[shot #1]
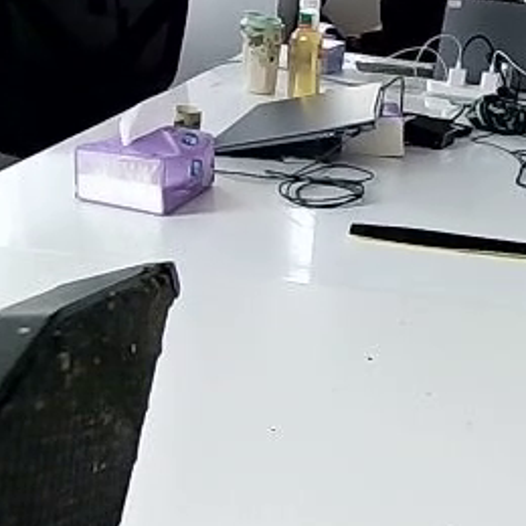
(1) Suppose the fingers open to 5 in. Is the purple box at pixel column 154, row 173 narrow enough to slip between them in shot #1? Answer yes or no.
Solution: Yes.
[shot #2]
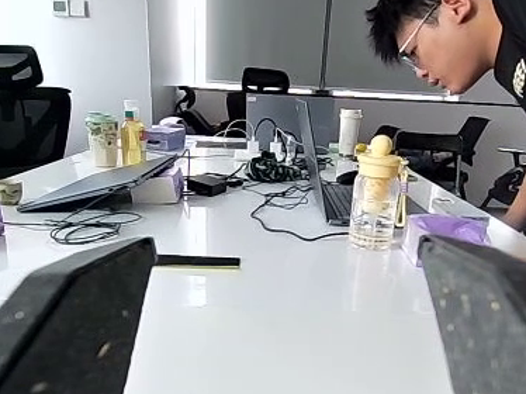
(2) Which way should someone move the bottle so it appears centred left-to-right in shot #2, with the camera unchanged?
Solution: Left.
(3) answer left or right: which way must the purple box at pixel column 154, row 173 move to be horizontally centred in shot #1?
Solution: Right.
